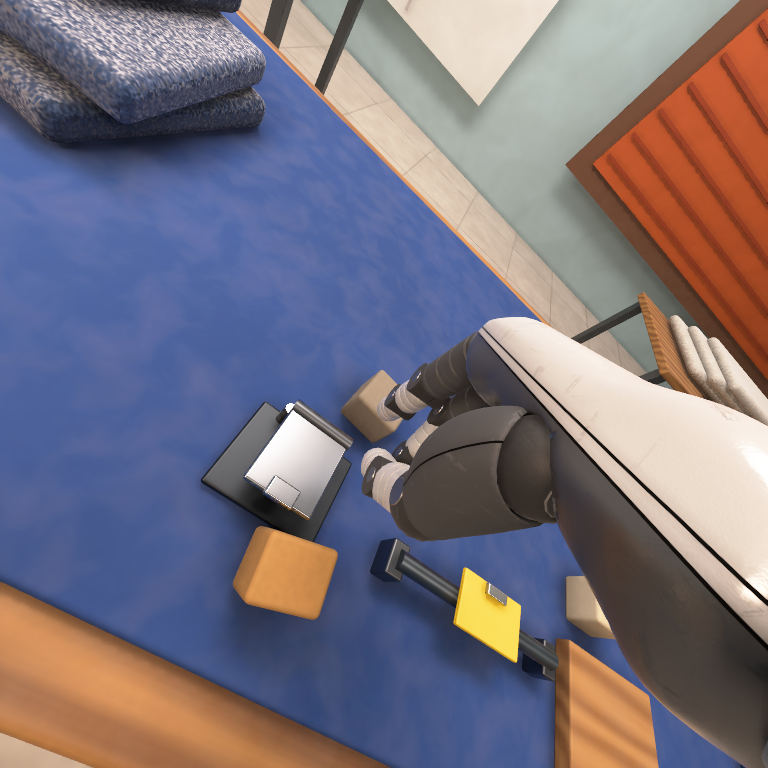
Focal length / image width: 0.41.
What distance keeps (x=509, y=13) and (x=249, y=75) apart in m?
3.331

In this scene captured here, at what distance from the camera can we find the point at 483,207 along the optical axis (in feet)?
11.296

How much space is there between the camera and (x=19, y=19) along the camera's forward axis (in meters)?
0.310

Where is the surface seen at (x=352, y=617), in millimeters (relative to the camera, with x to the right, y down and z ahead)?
(-30, 223, 327)

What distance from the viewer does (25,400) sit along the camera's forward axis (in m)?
0.261

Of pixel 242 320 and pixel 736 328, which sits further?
pixel 736 328

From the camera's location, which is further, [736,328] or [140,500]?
[736,328]

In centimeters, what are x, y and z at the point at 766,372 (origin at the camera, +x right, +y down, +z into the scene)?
(401.7, -12.1, 359.8)

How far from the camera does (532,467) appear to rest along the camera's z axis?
9.3cm

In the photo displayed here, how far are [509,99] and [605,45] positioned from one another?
0.710m

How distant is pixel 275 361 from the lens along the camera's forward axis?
1.308ft

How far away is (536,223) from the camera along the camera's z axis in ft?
11.701

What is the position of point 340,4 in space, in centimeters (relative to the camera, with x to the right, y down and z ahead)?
(-37.6, -327.9, 296.0)

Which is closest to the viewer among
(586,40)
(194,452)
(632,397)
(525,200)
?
(632,397)

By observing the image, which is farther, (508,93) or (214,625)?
(508,93)

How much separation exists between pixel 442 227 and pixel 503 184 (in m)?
3.272

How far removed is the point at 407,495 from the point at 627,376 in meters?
0.087

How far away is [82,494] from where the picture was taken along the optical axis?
0.843ft

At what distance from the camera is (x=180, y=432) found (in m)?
0.312

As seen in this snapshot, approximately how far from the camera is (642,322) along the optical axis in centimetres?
386.4

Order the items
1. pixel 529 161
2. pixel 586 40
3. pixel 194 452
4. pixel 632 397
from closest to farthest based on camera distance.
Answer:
pixel 632 397 < pixel 194 452 < pixel 586 40 < pixel 529 161

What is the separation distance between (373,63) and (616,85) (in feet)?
6.798

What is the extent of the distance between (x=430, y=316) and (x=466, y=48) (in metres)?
3.428
